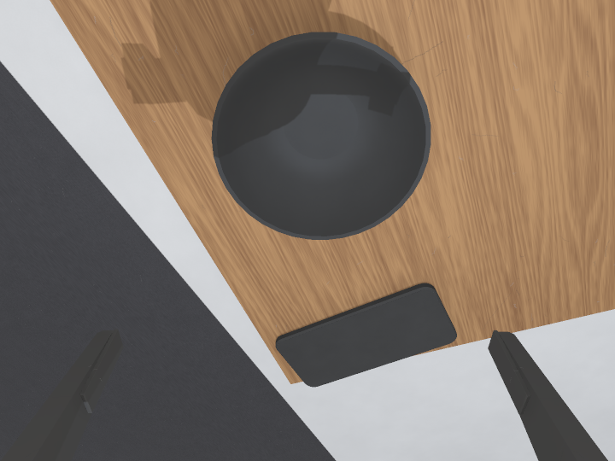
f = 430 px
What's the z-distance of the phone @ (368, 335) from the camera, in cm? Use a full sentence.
The estimated depth of the phone @ (368, 335) from the camera is 40.1 centimetres.
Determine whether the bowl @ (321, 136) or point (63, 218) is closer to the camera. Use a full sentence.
Depth-wise, of the bowl @ (321, 136) and point (63, 218), the nearer is the bowl @ (321, 136).
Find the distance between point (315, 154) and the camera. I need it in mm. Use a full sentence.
The camera is separated from point (315, 154) by 309 millimetres.
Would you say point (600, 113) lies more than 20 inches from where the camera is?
No
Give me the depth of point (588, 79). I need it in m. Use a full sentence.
The range from the camera to point (588, 79) is 0.280 metres.
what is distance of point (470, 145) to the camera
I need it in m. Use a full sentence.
Measured from the camera, point (470, 145) is 0.307 metres away.
